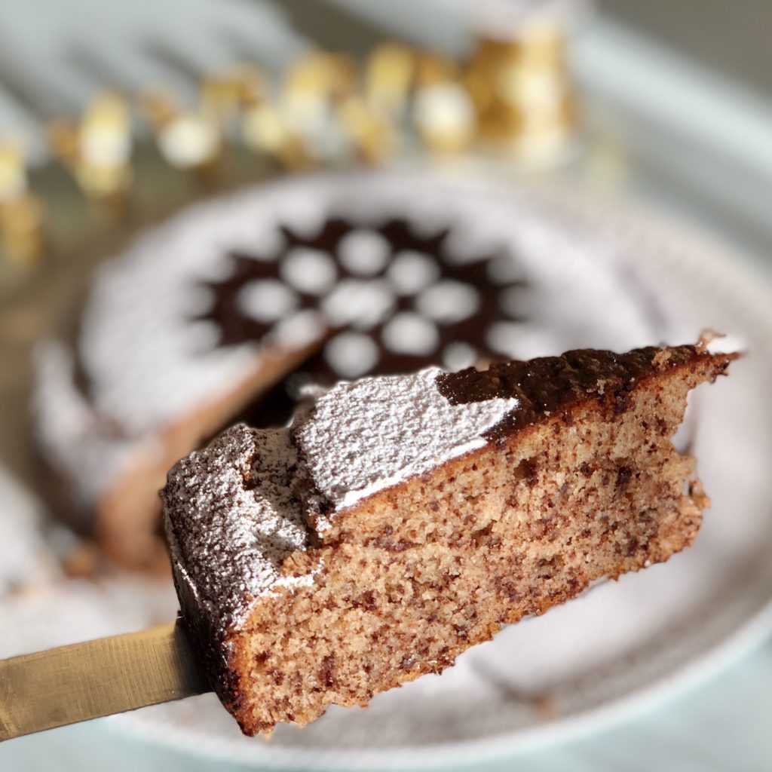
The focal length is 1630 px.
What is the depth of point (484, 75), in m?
0.720
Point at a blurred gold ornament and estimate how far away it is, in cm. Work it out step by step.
Position in the image: (522, 87)
Endpoints: (505, 7), (534, 163)
Size in the image = √((534 − 505)² + (163 − 7)²) = 159 px
Real size ≈ 7.0 cm
Distance = focal length × real size ÷ size in the image = 1630 × 7.0 ÷ 159 = 71.8 cm
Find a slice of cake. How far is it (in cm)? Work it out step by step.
Position in the image: (424, 518)
Endpoints: (185, 614), (733, 356)
Size in the image = √((733 − 185)² + (614 − 356)²) = 606 px
Real size ≈ 12.6 cm
Distance = focal length × real size ÷ size in the image = 1630 × 12.6 ÷ 606 = 33.9 cm
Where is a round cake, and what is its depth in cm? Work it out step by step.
Position in the image: (307, 320)
Endpoints: (38, 412), (612, 236)
Size in the image = √((612 − 38)² + (412 − 236)²) = 600 px
Real size ≈ 21.5 cm
Distance = focal length × real size ÷ size in the image = 1630 × 21.5 ÷ 600 = 58.4 cm
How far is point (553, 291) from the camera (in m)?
0.579
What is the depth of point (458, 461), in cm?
33.0
